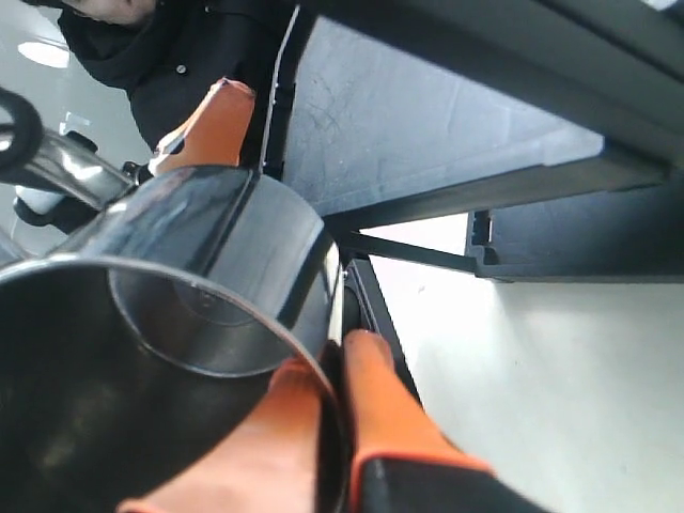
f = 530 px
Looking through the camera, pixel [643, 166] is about 11 centimetres away.
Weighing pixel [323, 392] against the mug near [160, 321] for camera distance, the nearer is pixel [323, 392].
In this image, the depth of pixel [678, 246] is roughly 26 centimetres.
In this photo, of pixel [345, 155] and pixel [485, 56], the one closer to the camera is pixel [485, 56].
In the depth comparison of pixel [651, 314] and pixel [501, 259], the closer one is pixel [651, 314].
